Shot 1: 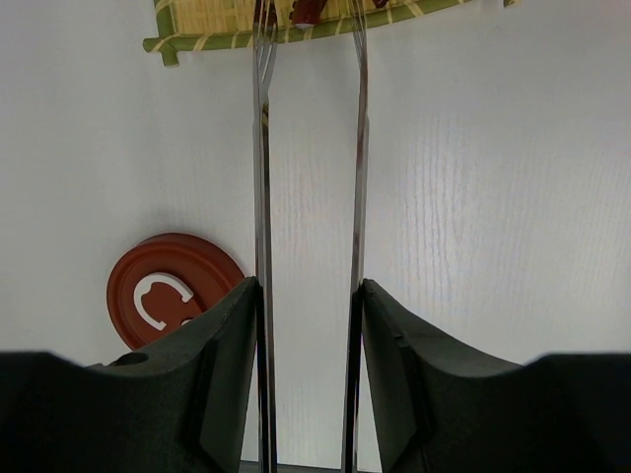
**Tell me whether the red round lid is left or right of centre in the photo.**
Left.

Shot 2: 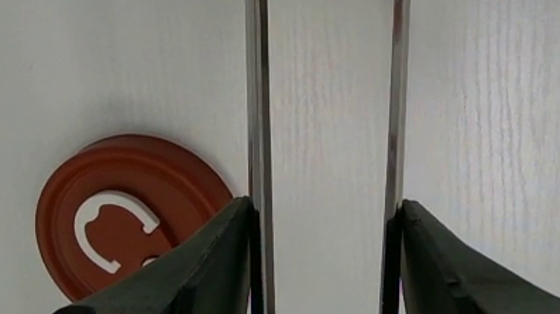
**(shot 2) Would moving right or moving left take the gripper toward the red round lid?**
Left.

